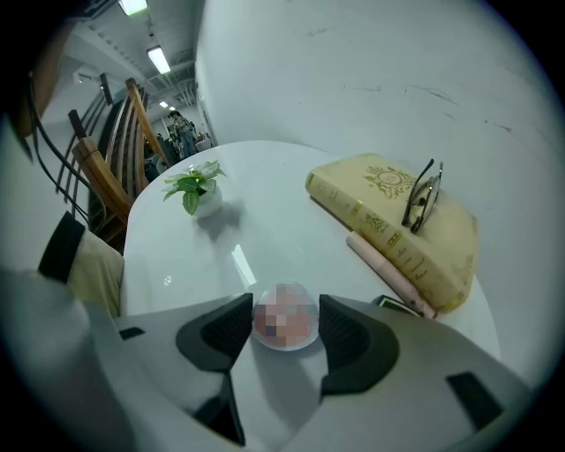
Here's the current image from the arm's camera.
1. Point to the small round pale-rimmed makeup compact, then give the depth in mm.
(284,326), 90 mm
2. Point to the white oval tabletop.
(265,230)
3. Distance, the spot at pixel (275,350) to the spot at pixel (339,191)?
167 mm.
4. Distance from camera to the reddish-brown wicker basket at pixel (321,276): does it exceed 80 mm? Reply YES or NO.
The camera can't see the reddish-brown wicker basket from here.
